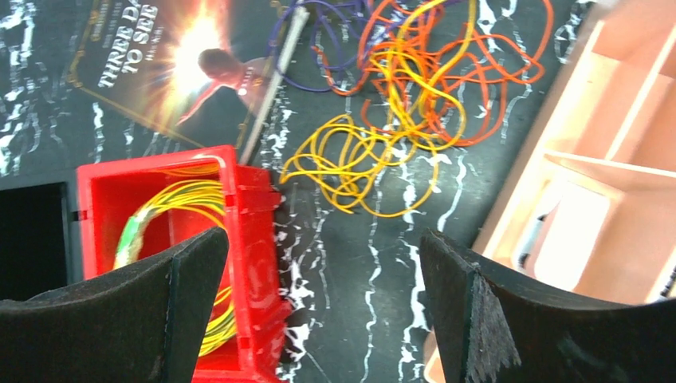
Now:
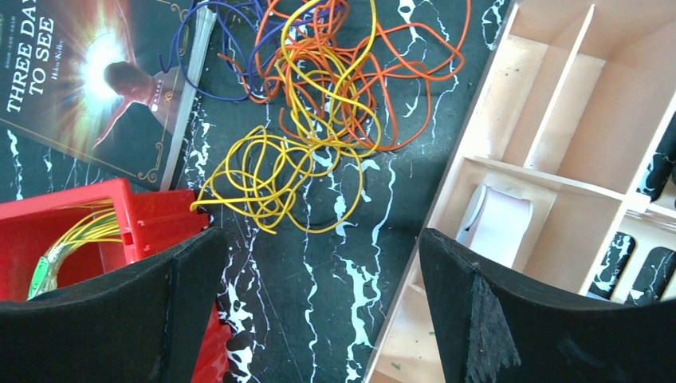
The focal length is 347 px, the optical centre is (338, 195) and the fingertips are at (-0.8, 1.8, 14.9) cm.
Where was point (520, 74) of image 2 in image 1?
[593, 86]
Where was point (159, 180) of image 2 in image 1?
[238, 158]
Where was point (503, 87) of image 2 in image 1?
[578, 95]
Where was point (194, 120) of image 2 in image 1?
[276, 106]
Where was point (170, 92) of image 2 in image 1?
[260, 78]
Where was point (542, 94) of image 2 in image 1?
[617, 104]
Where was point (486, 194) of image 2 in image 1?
[563, 187]
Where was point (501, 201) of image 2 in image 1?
[577, 194]
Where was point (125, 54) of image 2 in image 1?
[221, 42]
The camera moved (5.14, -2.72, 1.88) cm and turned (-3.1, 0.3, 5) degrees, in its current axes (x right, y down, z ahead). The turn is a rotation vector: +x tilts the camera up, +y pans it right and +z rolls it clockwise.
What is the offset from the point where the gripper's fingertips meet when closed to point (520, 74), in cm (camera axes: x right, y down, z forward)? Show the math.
Same point in image 1: (593, 86)
Lens distortion: small
Corrected for the turn = (593, 86) rotated by (3.1, -0.3, -5) degrees = (584, 43)
Disparity in x = 584 − 520 = 64 px
Pixels from centre = 584 − 338 = 246 px
Depth = (focal length × move right − pixels from centre × move ahead) / disparity = (347 × 5.14 − 246 × 1.88) / 64 = (1783.58 − 462.48) / 64 = 1321.1 / 64 = 20.6 cm
Right of the camera ≈ 11.0 cm
Down from the camera ≈ -7.2 cm
Offset = (right, down, depth) − fingertips = (11.0, -7.2, 20.6) − (-0.8, 1.8, 14.9) = (11.8, -9.0, 5.7) cm
Between the fingers? no
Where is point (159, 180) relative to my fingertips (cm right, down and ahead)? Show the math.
Same point in image 1: (238, 158)
Lens distortion: small
Corrected for the turn = (238, 158) rotated by (3.1, -0.3, -5) degrees = (232, 148)
Disparity in x = 232 − 159 = 73 px
Pixels from centre = 232 − 338 = -106 px
Depth = (focal length × move right − pixels from centre × move ahead) / disparity = (347 × 5.14 − (-106) × 1.88) / 73 = (1783.58 − (-199.28)) / 73 = 1982.86 / 73 = 27.2 cm
Right of the camera = (x − centre x) × depth / focal length = (159 − 338) × 27.2 / 347 = -14.0 cm
Down from the camera = (y − centre y) × depth / focal length = (180 − 195) × 27.2 / 347 = -1.2 cm
Offset = (right, down, depth) − fingertips = (-14.0, -1.2, 27.2) − (-0.8, 1.8, 14.9) = (-13.2, -3.0, 12.3) cm
Between the fingers? no
